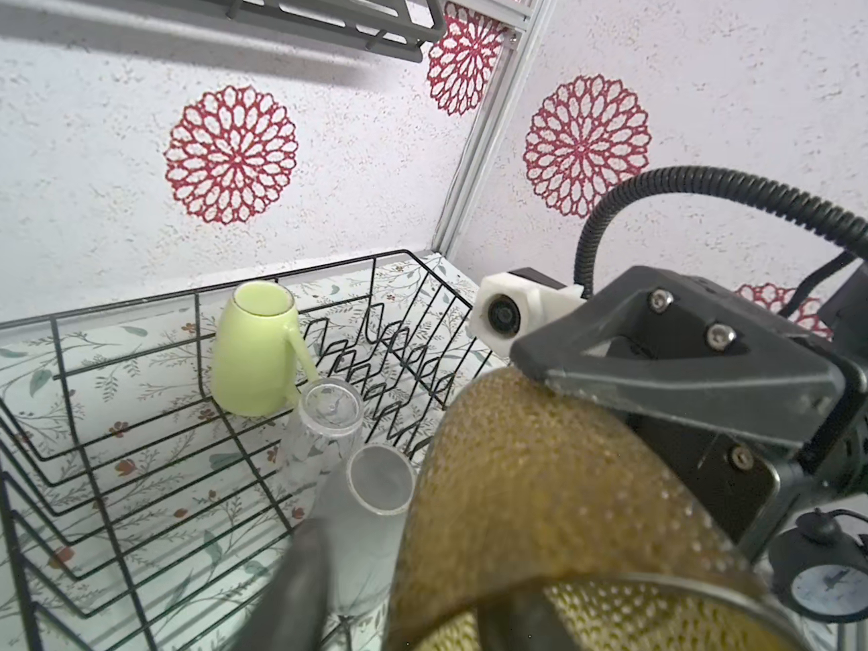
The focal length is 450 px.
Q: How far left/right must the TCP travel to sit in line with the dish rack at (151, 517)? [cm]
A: The left/right displacement of the dish rack relative to the tool tip is 20.7 centimeters left.
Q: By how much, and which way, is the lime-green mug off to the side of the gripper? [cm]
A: The left/right gap between the gripper fingers and the lime-green mug measures 13.7 centimeters left.
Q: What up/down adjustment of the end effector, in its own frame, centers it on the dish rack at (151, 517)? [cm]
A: The gripper's vertical error to the dish rack at (151, 517), expressed in its own frame, is 22.9 centimeters down.
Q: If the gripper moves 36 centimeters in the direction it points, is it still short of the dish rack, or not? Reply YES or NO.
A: NO
